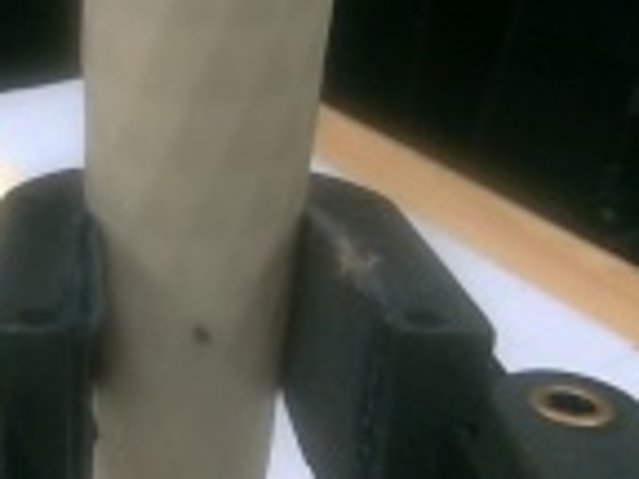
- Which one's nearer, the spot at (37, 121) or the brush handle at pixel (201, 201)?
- The brush handle at pixel (201, 201)
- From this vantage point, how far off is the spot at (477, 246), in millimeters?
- Approximately 570 mm
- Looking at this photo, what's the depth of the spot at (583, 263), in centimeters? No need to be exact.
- Approximately 57 cm
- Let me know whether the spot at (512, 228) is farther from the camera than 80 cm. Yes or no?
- No
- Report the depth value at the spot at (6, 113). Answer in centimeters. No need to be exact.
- Approximately 60 cm
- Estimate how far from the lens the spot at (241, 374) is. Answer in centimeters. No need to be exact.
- Approximately 10 cm
